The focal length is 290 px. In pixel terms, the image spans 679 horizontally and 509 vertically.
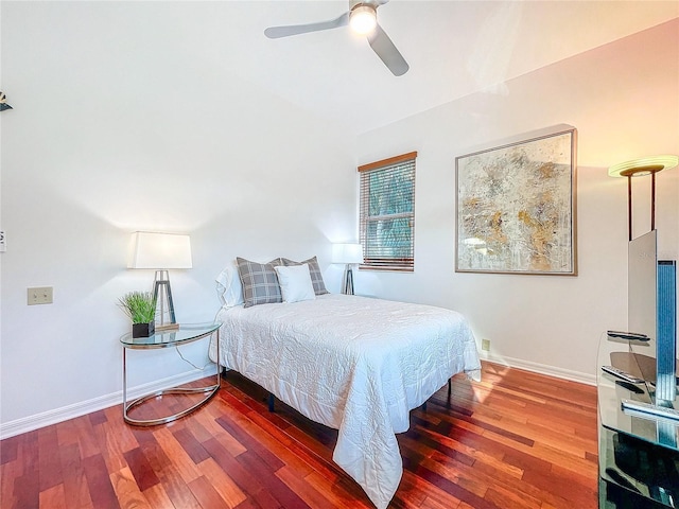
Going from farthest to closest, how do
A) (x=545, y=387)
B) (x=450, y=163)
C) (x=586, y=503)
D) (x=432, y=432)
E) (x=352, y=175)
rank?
(x=352, y=175) → (x=450, y=163) → (x=545, y=387) → (x=432, y=432) → (x=586, y=503)

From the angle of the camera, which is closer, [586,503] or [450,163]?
[586,503]

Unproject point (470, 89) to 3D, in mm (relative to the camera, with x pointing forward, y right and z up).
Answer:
(3027, 1354, 1705)

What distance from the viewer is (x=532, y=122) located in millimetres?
2752

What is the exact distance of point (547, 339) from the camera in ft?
8.79

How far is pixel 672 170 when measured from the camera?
7.10 ft

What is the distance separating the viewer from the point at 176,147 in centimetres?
253

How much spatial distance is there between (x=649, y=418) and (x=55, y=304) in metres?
3.04

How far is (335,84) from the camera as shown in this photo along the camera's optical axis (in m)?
3.02

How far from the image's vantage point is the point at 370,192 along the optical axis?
4.17m

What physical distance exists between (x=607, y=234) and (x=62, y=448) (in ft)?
13.4

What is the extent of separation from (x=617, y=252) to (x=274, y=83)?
137 inches

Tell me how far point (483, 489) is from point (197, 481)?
4.53 feet

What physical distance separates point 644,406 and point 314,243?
3.15 metres

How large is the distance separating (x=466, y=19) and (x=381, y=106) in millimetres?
1382

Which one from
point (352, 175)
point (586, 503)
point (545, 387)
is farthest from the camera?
point (352, 175)

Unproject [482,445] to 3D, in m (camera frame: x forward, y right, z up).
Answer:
(1.71, 0.83, -1.12)

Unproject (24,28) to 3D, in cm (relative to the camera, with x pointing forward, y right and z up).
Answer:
(186, -200, 144)

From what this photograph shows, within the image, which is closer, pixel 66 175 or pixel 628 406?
pixel 628 406

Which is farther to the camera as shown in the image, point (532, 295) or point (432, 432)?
point (532, 295)

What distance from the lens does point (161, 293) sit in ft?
7.70

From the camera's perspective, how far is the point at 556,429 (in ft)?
6.07

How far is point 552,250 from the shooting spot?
104 inches
